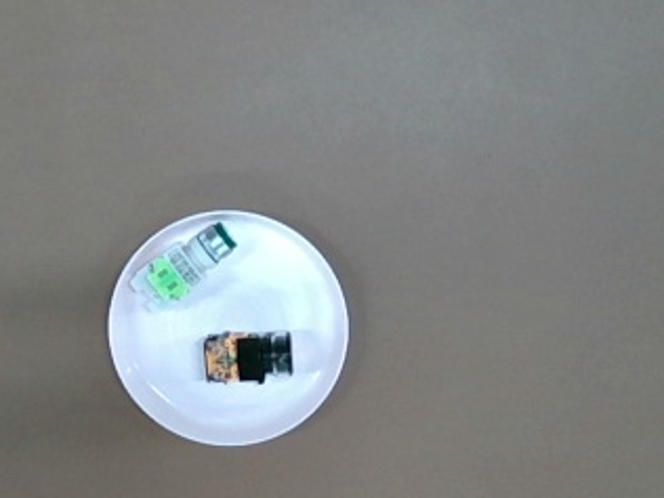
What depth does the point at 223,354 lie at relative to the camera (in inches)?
24.00

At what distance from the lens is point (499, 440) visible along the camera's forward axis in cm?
66.2

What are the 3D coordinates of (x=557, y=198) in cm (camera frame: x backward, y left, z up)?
(-64.2, -17.2, 3.8)

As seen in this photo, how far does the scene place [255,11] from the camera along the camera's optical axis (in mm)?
611

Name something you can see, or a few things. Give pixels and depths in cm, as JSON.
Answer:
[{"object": "pink plate", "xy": [299, 393], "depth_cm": 63.9}]

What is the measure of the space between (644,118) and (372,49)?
21.2cm

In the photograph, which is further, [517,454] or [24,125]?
[517,454]

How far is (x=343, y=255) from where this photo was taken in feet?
2.089

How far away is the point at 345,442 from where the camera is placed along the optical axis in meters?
0.654

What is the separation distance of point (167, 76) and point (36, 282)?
0.624ft

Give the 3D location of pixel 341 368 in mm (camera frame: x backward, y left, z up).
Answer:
(-628, -6, -93)

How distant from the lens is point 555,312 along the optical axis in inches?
25.70

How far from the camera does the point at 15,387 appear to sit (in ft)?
2.071

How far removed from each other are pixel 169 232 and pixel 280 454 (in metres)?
0.202

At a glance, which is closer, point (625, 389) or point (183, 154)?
point (183, 154)

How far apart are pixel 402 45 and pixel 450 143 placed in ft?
0.271

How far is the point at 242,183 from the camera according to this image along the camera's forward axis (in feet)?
2.052
